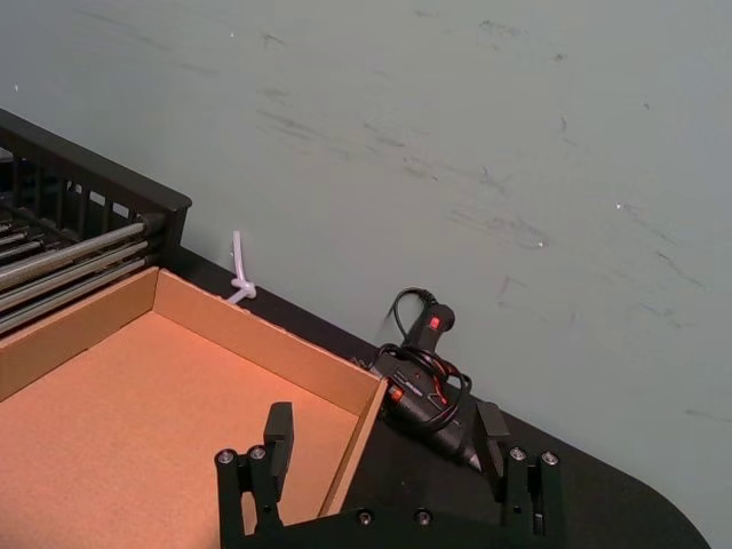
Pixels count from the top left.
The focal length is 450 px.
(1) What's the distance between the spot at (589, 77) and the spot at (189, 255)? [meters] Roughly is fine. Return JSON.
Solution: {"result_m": 0.38}
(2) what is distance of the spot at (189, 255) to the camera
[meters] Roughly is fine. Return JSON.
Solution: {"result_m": 0.46}
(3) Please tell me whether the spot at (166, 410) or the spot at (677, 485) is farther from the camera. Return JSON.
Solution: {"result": "spot at (677, 485)"}
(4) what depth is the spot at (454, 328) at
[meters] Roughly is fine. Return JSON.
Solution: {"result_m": 0.41}
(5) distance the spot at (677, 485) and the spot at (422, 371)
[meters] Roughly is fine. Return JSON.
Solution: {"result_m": 0.27}
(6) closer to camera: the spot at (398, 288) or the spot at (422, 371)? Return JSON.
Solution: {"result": "spot at (422, 371)"}
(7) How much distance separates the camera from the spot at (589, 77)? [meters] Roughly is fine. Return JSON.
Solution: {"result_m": 0.32}
